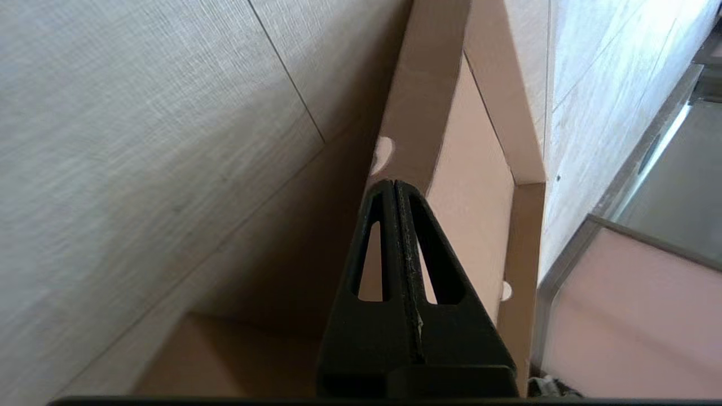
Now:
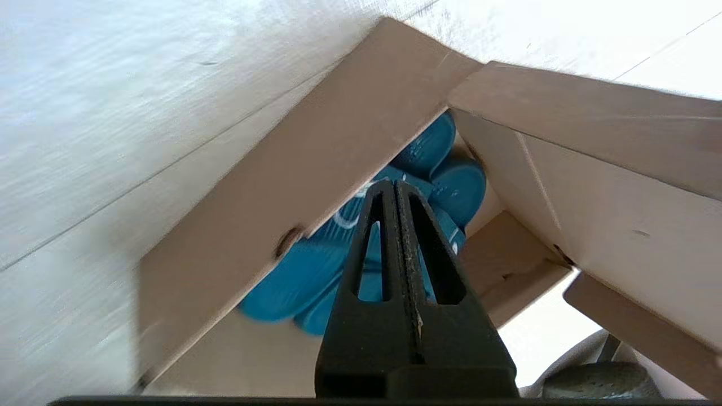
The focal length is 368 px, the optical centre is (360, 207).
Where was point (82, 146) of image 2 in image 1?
out of view
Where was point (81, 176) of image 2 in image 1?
out of view
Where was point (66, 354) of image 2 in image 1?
out of view
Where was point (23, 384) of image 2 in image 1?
out of view
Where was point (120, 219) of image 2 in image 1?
out of view
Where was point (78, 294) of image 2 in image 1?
out of view
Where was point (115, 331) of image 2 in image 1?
out of view
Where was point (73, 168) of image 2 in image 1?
out of view
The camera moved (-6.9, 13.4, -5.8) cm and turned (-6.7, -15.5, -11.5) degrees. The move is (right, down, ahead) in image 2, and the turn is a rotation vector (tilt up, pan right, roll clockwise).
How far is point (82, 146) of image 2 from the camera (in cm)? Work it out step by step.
Same point in image 1: out of view, so can't triangulate
Depth by eye ≈ 26.2 cm
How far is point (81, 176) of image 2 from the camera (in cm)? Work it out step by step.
Same point in image 1: out of view, so can't triangulate
Depth by eye ≈ 27.3 cm
